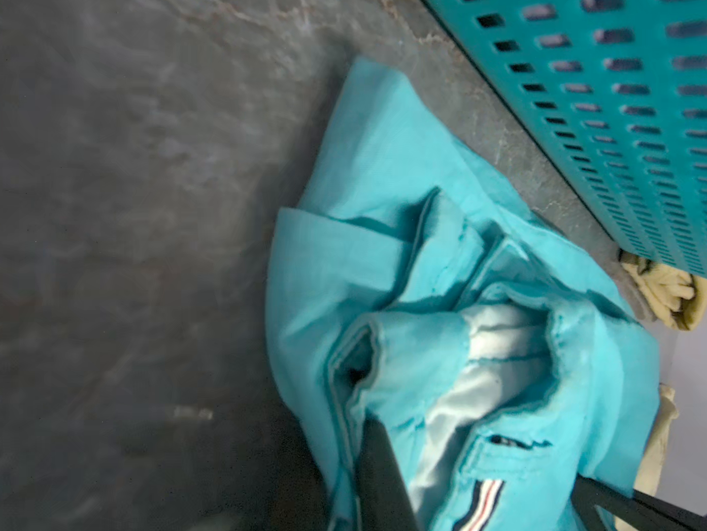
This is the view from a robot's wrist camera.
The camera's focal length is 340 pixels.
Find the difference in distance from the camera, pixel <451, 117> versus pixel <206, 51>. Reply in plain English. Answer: Something like 5.6 centimetres.
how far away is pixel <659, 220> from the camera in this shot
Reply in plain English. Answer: 18.9 centimetres, roughly.
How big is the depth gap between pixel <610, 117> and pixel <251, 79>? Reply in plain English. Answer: Around 4.8 centimetres, I think.
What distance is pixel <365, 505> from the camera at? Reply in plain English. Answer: Pixel <365, 505> sits about 6.3 centimetres away.
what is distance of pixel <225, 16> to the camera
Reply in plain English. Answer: 6.8 centimetres, roughly.
